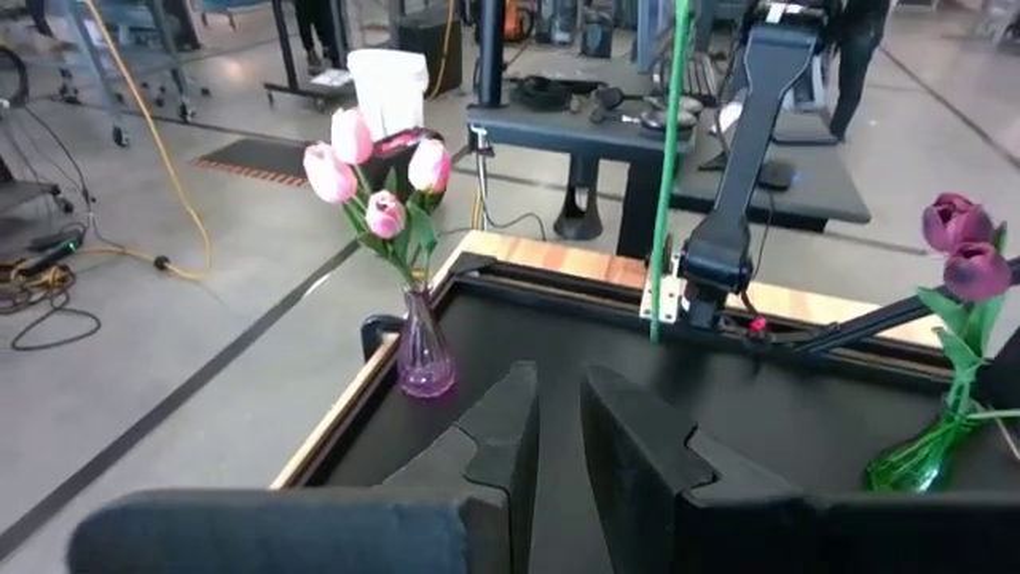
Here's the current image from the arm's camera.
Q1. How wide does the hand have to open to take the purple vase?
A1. 53 mm

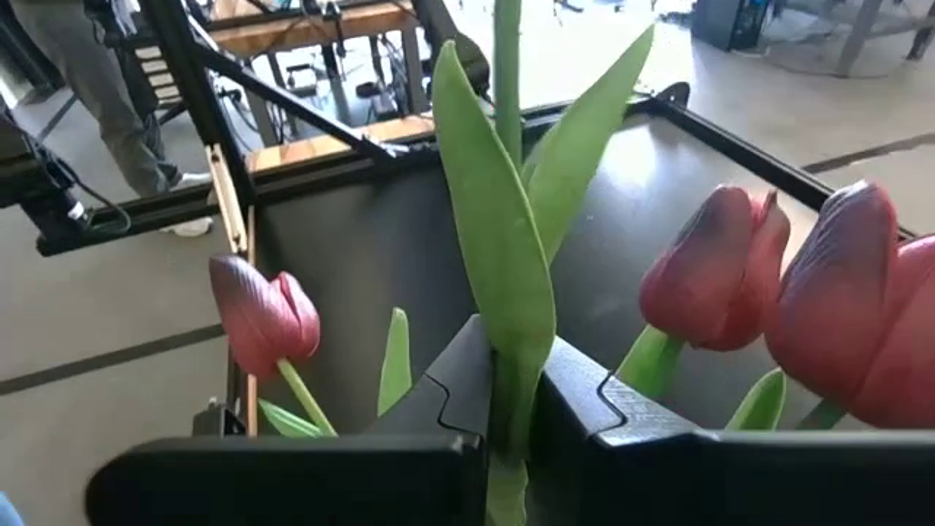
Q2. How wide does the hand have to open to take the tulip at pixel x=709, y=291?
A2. 32 mm

